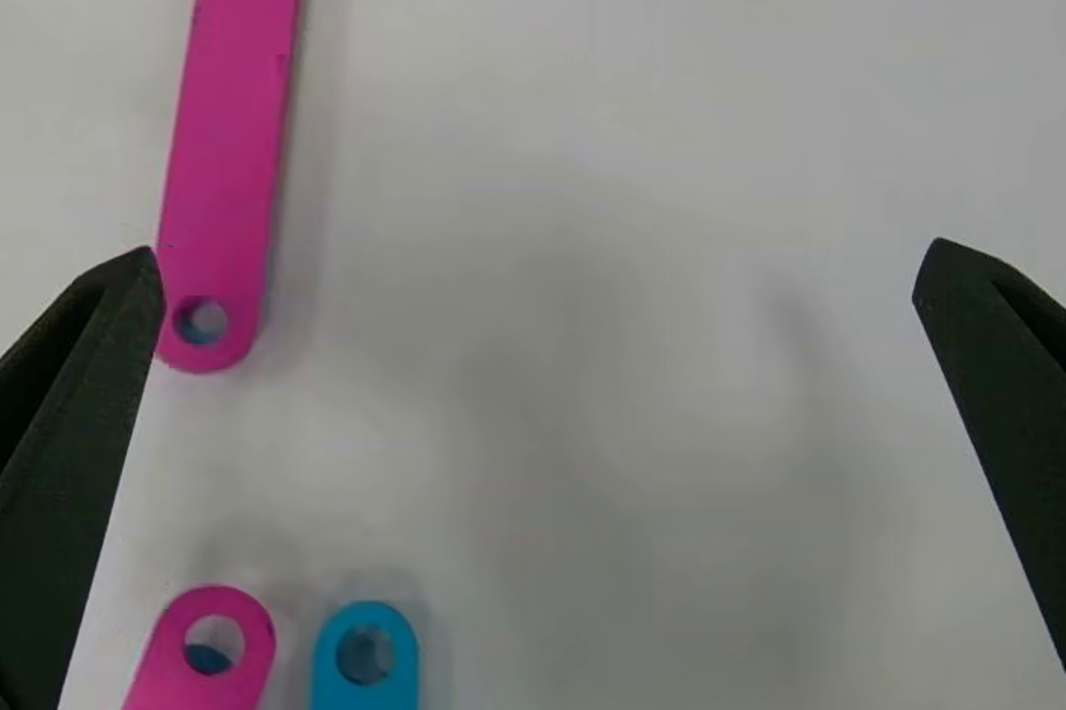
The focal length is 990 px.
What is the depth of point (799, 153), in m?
0.22
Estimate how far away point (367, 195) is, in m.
0.20
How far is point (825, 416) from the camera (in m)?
0.20
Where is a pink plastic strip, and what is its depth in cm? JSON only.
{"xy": [220, 184], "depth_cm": 18.4}
